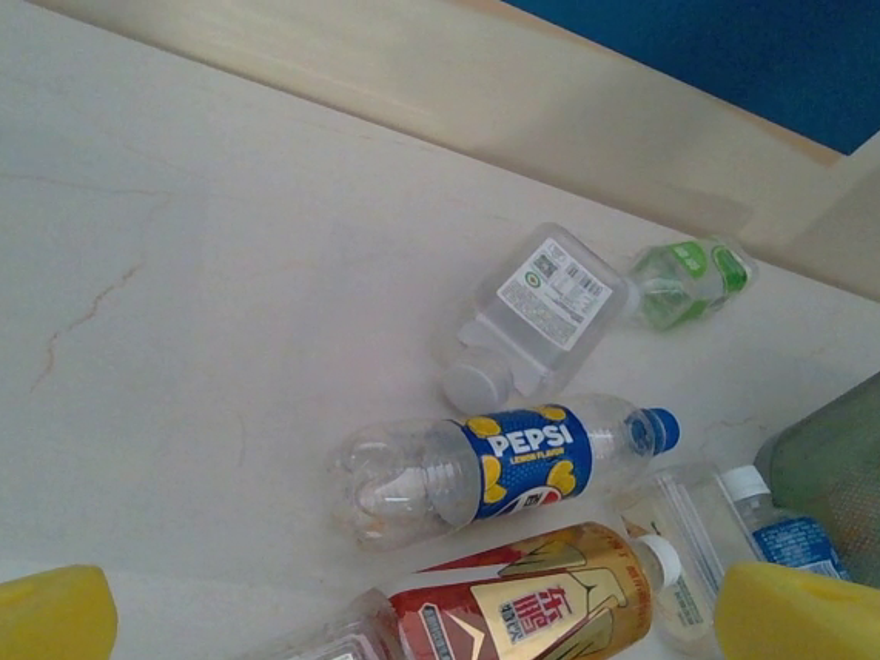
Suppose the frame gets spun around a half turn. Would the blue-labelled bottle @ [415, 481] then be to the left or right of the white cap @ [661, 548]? right
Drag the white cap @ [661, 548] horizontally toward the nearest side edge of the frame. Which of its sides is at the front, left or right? right
